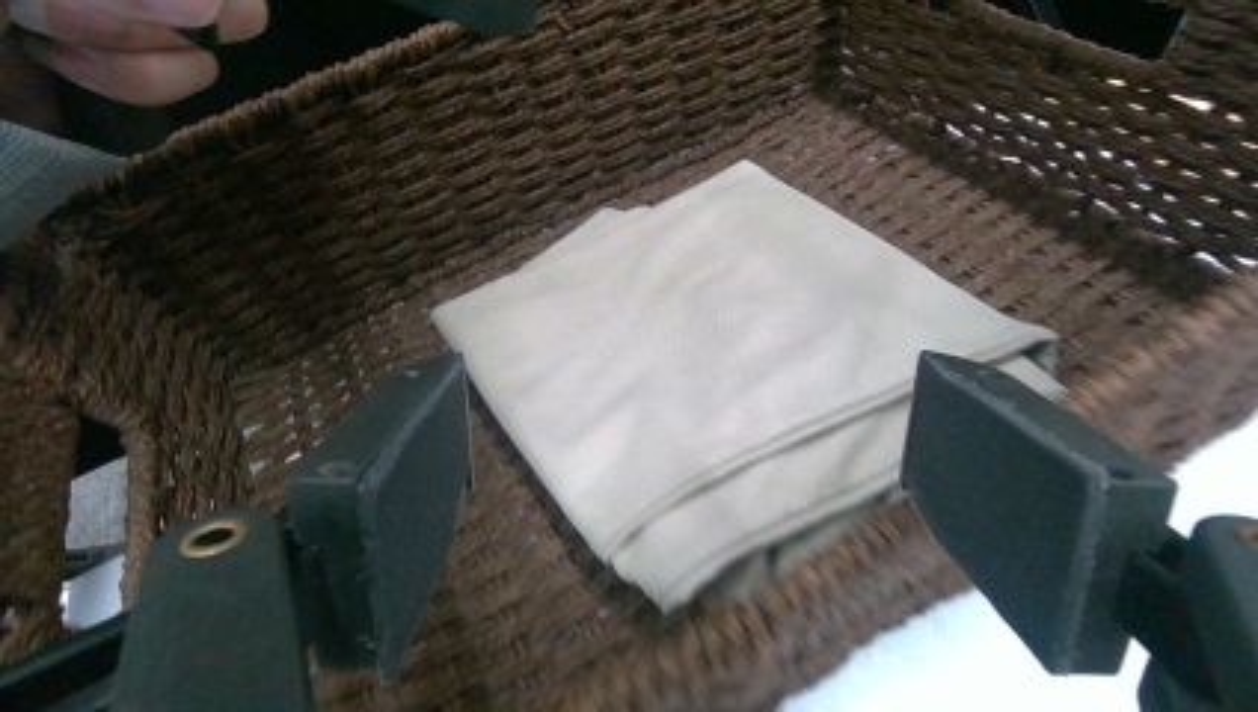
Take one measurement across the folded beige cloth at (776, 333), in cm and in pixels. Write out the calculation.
Actual span ≈ 16.8 cm
Edges: (531, 468), (911, 260)
Apparent span = √((911 − 531)² + (468 − 260)²) = 433 px
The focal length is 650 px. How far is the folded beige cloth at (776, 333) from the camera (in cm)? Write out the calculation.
Depth = focal length × actual span / apparent span = 650 × 16.8 / 433 = 25.2 cm
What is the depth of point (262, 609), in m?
0.055
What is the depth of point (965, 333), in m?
0.224
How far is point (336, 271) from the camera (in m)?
0.308
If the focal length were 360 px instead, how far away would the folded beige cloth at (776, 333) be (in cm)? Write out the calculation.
Depth = focal length × actual span / apparent span = 360 × 16.8 / 433 = 14.0 cm
